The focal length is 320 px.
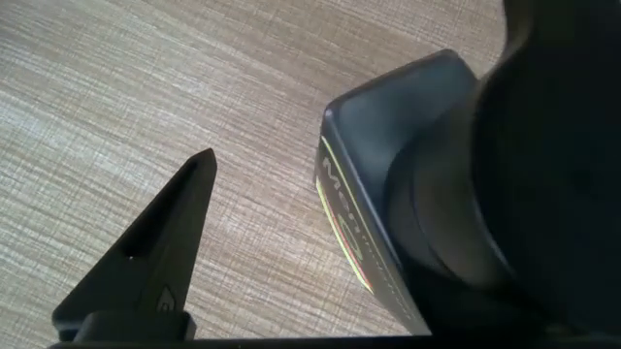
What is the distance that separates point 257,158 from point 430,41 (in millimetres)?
124

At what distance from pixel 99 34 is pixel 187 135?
0.082m

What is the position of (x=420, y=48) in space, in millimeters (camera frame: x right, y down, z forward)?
(66, -74, 189)

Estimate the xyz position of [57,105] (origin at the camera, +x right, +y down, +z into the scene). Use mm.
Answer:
(-141, -38, 175)

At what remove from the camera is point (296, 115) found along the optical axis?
0.179 meters

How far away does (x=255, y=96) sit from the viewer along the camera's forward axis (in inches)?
7.09

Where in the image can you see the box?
(371, 130)

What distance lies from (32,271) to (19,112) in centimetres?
8.7

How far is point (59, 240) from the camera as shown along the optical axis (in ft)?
0.537

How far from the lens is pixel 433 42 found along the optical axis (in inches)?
7.46

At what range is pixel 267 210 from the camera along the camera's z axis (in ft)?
0.556

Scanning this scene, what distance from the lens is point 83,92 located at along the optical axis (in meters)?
0.177

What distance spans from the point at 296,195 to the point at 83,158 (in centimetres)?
11.8

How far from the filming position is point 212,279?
6.40 inches

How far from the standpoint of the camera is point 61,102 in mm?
175
